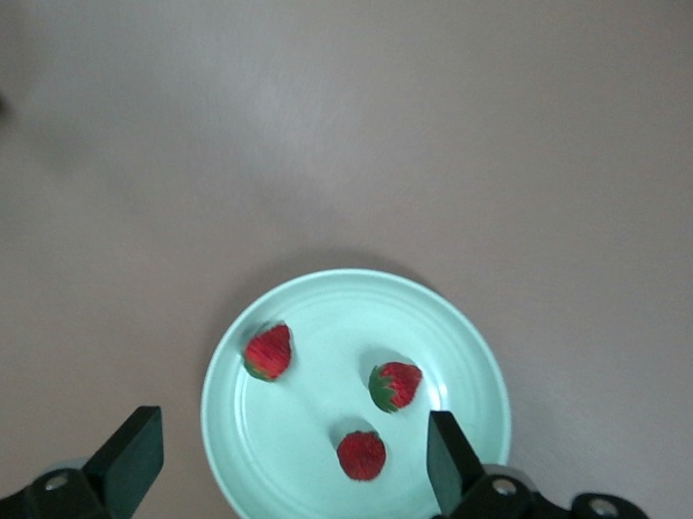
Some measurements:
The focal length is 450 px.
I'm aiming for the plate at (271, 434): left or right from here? left
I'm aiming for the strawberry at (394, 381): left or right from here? right
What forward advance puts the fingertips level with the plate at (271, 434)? 14.7 centimeters
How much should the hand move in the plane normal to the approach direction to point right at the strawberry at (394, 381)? right by 5.4 centimeters; down by 2.1 centimeters
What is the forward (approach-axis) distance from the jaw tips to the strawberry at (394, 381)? 11.6 centimeters
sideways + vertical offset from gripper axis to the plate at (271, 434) left by 2.7 centimeters; down by 7.1 centimeters
